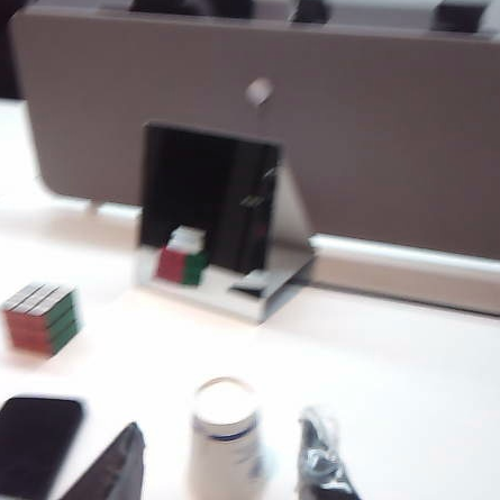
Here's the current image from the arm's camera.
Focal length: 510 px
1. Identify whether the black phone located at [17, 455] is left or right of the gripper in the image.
Left.
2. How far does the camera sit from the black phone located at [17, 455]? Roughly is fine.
438mm.
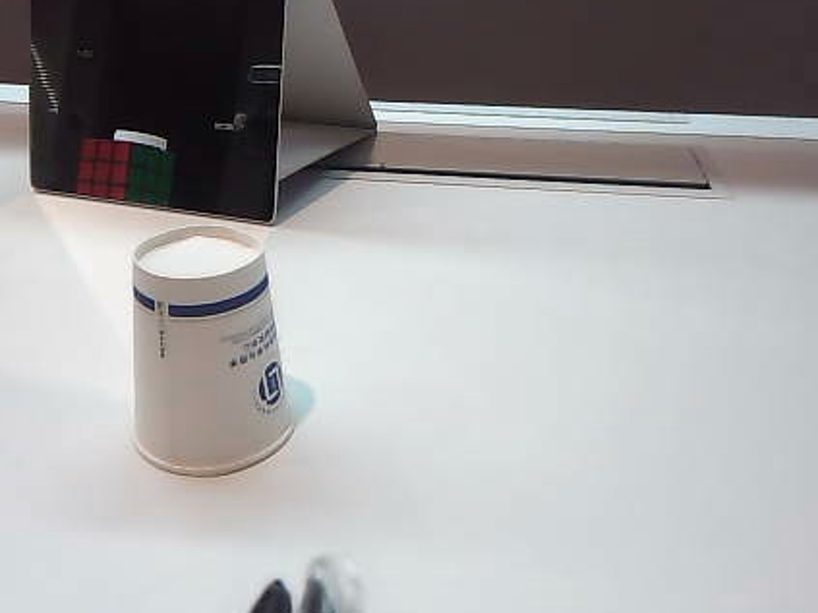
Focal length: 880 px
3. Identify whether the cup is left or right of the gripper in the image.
Left.
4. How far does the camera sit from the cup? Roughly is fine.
351mm.
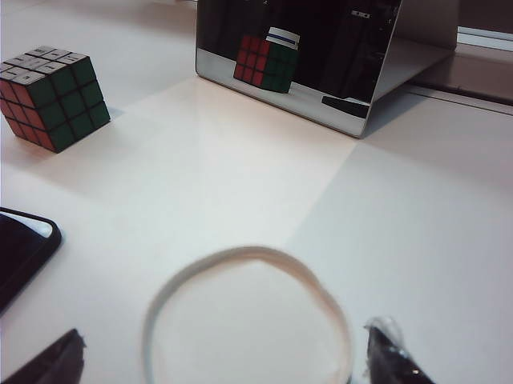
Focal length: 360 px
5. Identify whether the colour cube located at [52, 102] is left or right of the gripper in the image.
Left.
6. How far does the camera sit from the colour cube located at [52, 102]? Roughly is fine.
271mm.
